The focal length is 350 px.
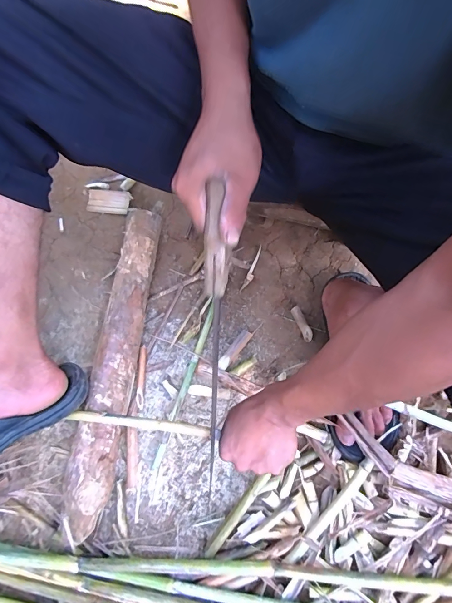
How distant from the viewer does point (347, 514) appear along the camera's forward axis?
48.8 centimetres

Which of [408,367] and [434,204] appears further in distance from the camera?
[434,204]

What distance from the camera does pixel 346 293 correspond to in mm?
515

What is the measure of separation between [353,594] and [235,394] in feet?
0.97

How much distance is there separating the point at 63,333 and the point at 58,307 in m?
0.05

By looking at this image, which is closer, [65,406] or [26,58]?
[26,58]

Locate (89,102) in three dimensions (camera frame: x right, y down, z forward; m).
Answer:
(-0.148, -0.216, 0.385)

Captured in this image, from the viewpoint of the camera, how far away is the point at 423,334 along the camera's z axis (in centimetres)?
23.8

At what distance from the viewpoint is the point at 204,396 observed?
1.820 feet

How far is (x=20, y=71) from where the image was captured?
363 mm

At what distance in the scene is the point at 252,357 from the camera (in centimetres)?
57.2

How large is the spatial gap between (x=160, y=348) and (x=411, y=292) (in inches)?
16.53

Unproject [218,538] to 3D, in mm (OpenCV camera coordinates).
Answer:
(-10, 316, 472)

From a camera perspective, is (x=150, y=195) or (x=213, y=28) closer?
(x=213, y=28)

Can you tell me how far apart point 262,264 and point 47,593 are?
0.57 m

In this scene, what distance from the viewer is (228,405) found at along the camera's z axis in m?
0.56

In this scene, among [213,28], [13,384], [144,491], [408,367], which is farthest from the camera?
[144,491]

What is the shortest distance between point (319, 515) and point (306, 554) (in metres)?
0.05

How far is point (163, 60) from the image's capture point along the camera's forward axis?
0.38 meters

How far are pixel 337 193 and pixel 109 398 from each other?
40.9 centimetres

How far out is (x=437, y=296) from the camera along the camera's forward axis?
0.23m

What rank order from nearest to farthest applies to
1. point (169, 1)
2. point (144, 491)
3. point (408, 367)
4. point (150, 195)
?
point (408, 367) < point (144, 491) < point (150, 195) < point (169, 1)

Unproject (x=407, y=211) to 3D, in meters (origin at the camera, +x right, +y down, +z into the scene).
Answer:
(0.173, -0.086, 0.338)
